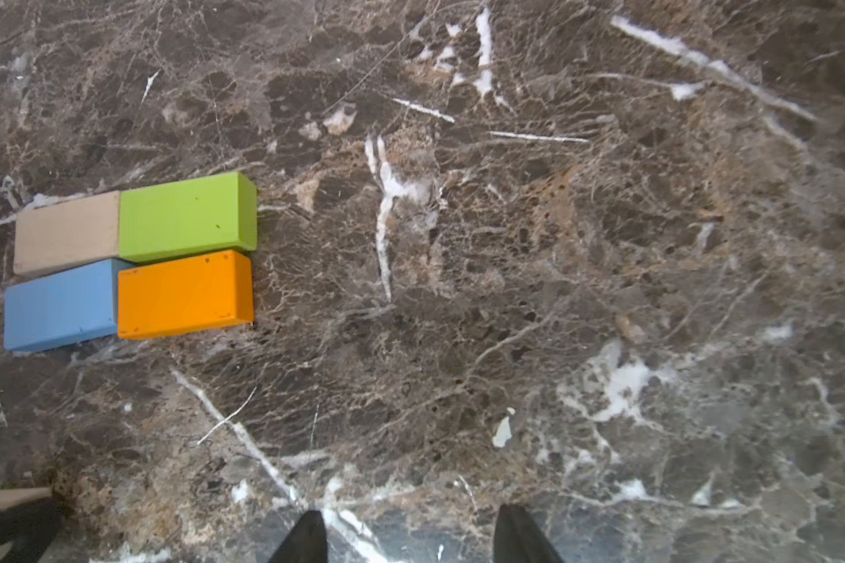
(1) For my lab report, what is the width of the orange brick located at (190, 294)?
A) 14.3 cm
B) 6.5 cm
C) 3.0 cm
Solution: C
(2) Give me the width of the green brick located at (198, 215), please.
A) 1.9 cm
B) 1.1 cm
C) 3.2 cm
D) 5.3 cm
Solution: C
(3) What's the distance to the blue brick located at (60, 309) from the camera position?
A) 86.1 cm
B) 50.8 cm
C) 29.9 cm
D) 17.6 cm
Solution: D
(4) The orange brick located at (190, 294): how long?
A) 6.1 cm
B) 4.2 cm
Solution: A
(5) Determine the length of the green brick located at (198, 215).
A) 17.6 cm
B) 6.4 cm
C) 10.6 cm
D) 29.2 cm
Solution: B
